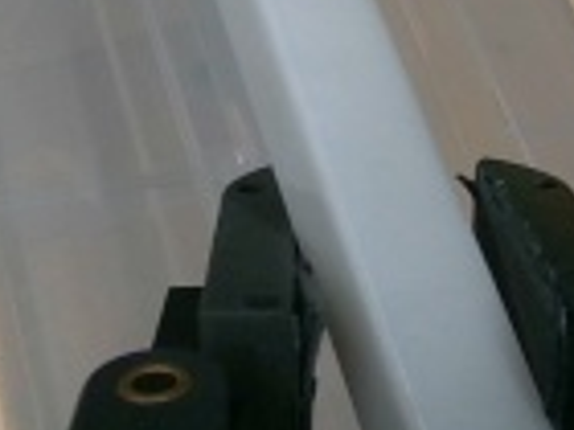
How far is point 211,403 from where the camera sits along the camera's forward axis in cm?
6.7

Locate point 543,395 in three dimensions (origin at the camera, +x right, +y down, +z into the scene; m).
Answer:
(0.023, 0.016, 0.081)

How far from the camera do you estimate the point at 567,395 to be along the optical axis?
0.251 ft

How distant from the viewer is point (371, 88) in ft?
0.31

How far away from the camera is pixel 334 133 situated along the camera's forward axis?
0.09 metres

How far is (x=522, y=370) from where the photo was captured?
8.3cm

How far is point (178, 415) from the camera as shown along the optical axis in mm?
66

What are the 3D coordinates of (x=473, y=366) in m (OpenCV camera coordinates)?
(0.017, 0.014, 0.082)

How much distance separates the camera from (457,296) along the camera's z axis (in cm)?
8.6

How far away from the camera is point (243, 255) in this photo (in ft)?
0.28

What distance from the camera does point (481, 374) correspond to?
0.08 metres
